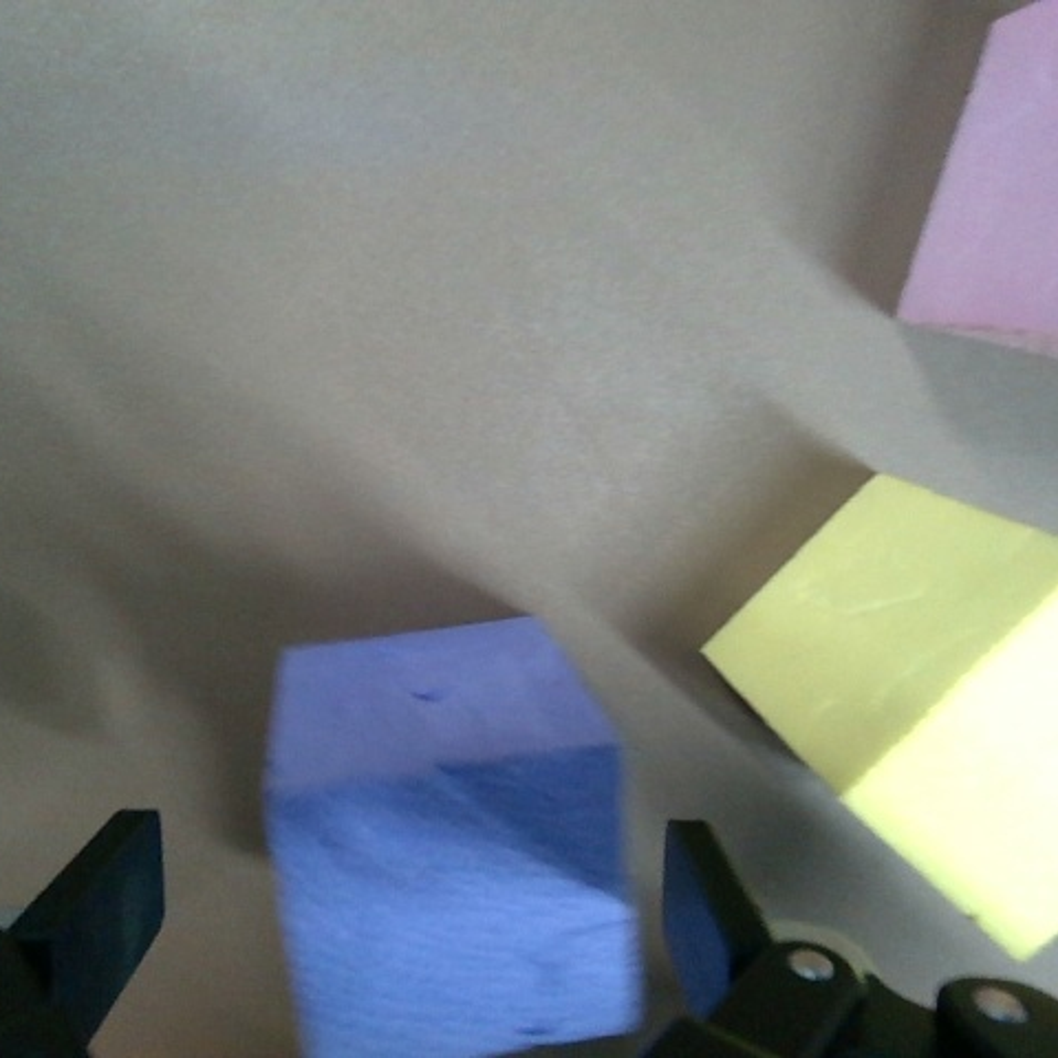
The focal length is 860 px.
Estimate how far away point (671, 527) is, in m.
0.196
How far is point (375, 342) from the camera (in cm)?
17.6
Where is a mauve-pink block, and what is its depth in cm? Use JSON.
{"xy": [1041, 254], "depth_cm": 15.1}
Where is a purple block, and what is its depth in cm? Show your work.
Position in the image: (444, 783)
Edge pixels: (277, 866), (620, 820)
Size in pixels = sqrt((620 - 277)**2 + (866 - 820)**2) = 346 px
Actual size ~ 5.7 cm
Distance = focal length * actual size / size in pixels = 860 * 5.7 / 346 = 14.2 cm
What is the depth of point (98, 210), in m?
0.163
